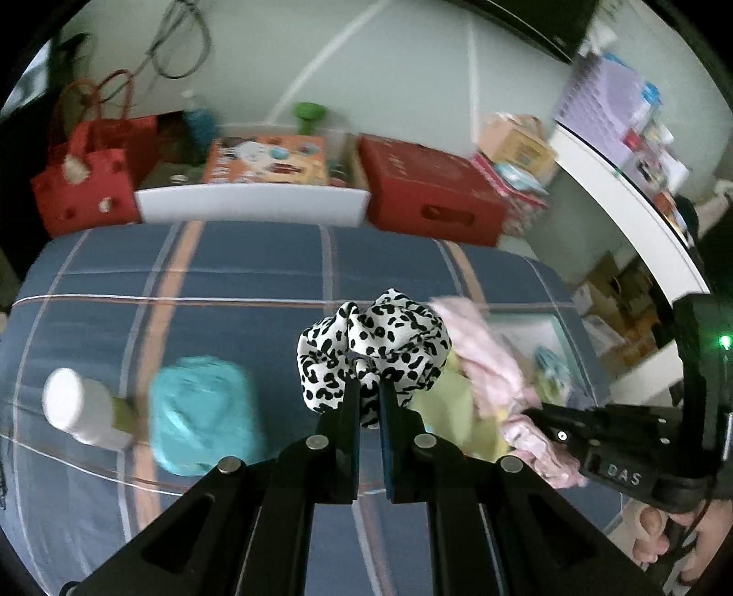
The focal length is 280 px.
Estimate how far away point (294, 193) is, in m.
0.411
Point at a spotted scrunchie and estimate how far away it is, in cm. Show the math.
Position in the image: (398, 340)
Endpoints: (305, 400), (435, 313)
Apparent span = √((435 - 305)² + (400 - 313)²) = 156 px
True span ≈ 7.3 cm
Depth = focal length × true span / apparent span = 280 × 7.3 / 156 = 13.1 cm
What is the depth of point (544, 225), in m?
0.995
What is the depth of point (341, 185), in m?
0.538
